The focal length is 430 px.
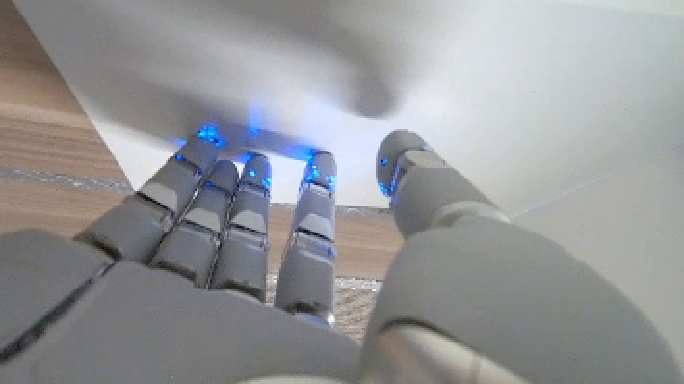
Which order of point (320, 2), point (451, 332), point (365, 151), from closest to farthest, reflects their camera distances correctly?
point (451, 332) → point (320, 2) → point (365, 151)

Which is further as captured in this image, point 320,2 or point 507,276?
point 320,2

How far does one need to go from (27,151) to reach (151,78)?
0.07 m

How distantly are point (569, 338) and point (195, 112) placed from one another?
112 millimetres

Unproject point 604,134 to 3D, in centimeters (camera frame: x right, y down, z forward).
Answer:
(9.2, -1.9, 17.3)

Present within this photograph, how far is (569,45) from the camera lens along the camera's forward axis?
126mm

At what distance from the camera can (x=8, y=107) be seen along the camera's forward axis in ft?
0.39

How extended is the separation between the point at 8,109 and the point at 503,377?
0.473 ft

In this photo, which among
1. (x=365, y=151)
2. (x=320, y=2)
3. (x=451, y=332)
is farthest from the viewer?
(x=365, y=151)

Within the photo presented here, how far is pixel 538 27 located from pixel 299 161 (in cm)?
8.5

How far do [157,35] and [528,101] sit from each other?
114 millimetres

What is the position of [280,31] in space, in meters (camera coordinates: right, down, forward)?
(-0.016, -0.038, 0.108)

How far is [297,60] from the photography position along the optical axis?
0.389 feet

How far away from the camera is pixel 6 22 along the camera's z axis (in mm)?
88

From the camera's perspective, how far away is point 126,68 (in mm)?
111

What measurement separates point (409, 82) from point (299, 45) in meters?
0.04

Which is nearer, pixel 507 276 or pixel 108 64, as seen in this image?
pixel 507 276

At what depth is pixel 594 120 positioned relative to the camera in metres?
0.16

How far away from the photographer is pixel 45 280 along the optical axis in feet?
0.19

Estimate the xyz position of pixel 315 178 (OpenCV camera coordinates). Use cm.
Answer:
(-1.0, -0.4, 14.7)

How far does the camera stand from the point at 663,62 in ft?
0.45

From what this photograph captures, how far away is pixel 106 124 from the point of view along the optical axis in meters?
0.13

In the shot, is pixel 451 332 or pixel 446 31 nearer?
pixel 451 332
